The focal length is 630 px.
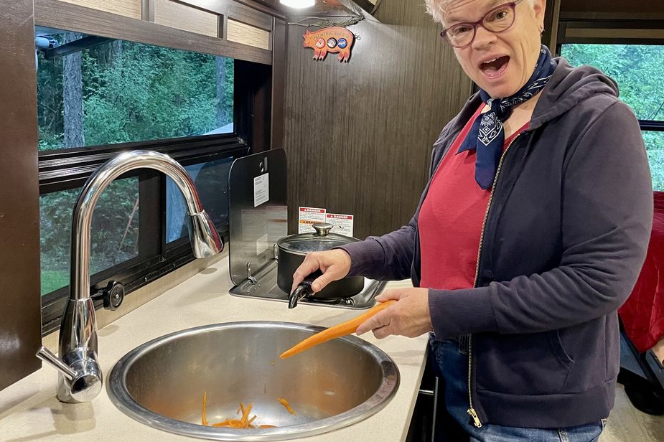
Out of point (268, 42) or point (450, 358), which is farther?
point (268, 42)

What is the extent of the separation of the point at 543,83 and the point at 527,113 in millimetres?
60

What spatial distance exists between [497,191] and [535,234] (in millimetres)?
99

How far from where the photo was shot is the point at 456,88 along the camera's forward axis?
2.05m

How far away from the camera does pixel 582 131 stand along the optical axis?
1.04m

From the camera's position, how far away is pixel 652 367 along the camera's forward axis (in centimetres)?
324

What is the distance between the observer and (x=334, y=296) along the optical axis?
1672 millimetres

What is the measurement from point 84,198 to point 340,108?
4.10 ft

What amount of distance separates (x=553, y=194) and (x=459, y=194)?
20cm

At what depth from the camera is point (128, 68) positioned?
1636mm

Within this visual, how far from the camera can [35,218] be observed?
102 cm

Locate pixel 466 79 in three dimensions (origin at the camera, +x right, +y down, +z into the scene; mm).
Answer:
(432, -457, 2041)

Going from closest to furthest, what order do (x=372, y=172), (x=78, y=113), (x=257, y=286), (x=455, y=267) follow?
(x=455, y=267)
(x=78, y=113)
(x=257, y=286)
(x=372, y=172)

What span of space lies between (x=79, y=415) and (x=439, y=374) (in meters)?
0.71

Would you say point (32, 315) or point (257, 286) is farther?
point (257, 286)

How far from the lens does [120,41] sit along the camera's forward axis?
1587 millimetres

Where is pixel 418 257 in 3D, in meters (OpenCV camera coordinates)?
(0.19, 0.08, 1.41)

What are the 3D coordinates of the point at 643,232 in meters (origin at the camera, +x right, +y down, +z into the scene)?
(0.50, 0.02, 1.03)

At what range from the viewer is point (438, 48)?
2038 millimetres

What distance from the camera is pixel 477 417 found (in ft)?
3.85

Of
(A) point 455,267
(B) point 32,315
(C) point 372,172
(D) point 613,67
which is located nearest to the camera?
(B) point 32,315

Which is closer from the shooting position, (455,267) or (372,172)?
(455,267)

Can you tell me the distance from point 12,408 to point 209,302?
652 millimetres
